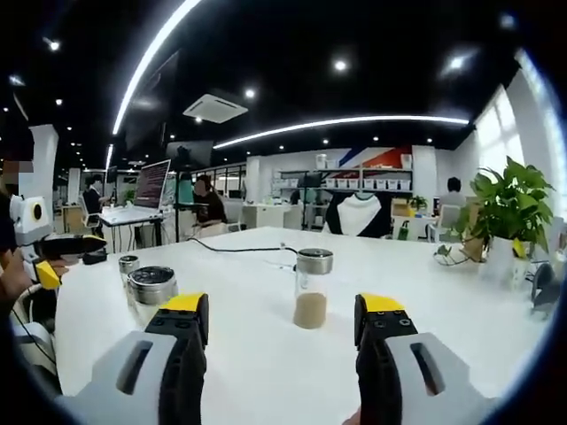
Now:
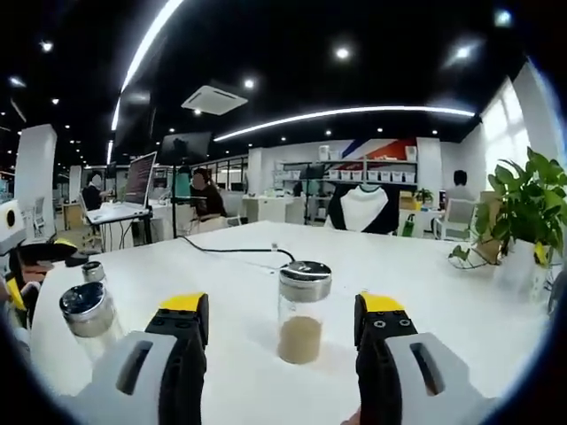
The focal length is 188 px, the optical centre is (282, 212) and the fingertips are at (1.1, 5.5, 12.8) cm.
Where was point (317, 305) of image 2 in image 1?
[324, 278]
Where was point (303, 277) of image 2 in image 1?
[317, 256]
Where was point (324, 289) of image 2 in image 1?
[329, 265]
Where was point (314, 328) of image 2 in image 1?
[320, 302]
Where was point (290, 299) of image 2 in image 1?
[303, 272]
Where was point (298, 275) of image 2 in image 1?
[313, 255]
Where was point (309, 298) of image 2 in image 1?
[318, 272]
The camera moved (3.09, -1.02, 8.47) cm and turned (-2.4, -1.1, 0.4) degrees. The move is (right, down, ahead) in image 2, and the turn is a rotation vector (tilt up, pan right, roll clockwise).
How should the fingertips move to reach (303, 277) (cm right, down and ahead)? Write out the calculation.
Match in image 1: (317, 256)
Lens distortion: small
With the camera's turn undone = (317, 256) rotated by (2.4, 1.1, -0.4) degrees = (321, 248)
Parallax in y = 248 - 277 = -29 px
Pixels from centre = 248 - 212 = 36 px
Depth = (focal length · move down - pixels from centre · move ahead) / parallax = (188 · (-1.02) - 36 · 8.47) / (-29) = (-191.76 - 304.92) / (-29) = -496.68 / (-29) = 17.1 cm
Right of the camera ≈ 2.0 cm
Down from the camera ≈ 6.3 cm
From the fingertips = (right, down, depth) - fingertips = (2.0, 6.3, 17.1) - (1.1, 5.5, 12.8) = (0.9, 0.8, 4.3) cm
Between the fingers? no
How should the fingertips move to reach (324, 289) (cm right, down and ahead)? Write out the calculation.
Match in image 1: (329, 265)
Lens distortion: small
With the camera's turn undone = (329, 265) rotated by (2.4, 1.1, -0.4) degrees = (333, 256)
Parallax in y = 256 - 289 = -33 px
Pixels from centre = 256 - 212 = 44 px
Depth = (focal length · move down - pixels from centre · move ahead) / parallax = (188 · (-1.02) - 44 · 8.47) / (-33) = (-191.76 - 372.68) / (-33) = -564.44 / (-33) = 17.1 cm
Right of the camera ≈ 4.2 cm
Down from the camera ≈ 7.7 cm
From the fingertips = (right, down, depth) - fingertips = (4.2, 7.7, 17.1) - (1.1, 5.5, 12.8) = (3.1, 2.2, 4.3) cm
Between the fingers? no
